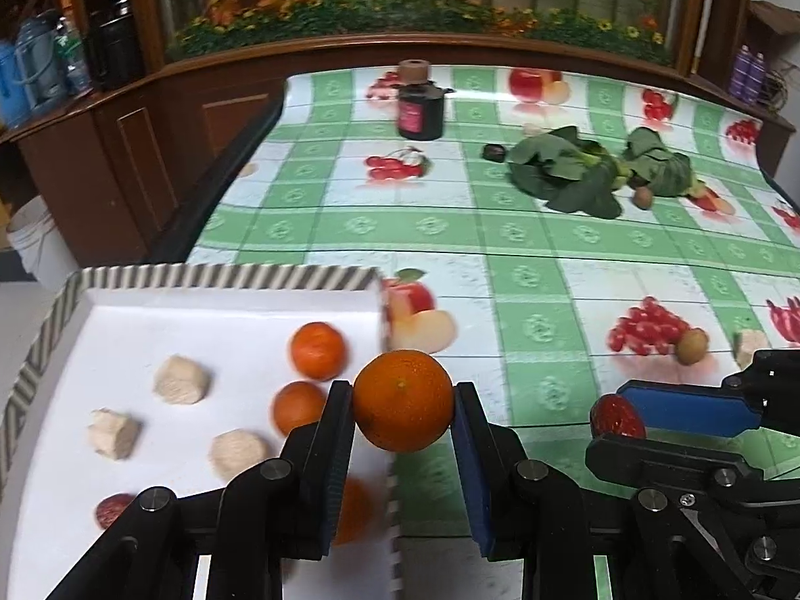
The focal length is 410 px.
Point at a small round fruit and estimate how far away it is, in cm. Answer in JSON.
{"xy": [315, 347], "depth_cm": 20.8}
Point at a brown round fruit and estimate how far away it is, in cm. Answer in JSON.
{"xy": [403, 392], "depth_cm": 10.9}
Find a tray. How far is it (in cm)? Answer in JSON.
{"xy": [111, 327], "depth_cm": 23.0}
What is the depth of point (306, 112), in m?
0.51
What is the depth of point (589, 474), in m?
0.18
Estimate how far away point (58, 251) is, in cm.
122.5
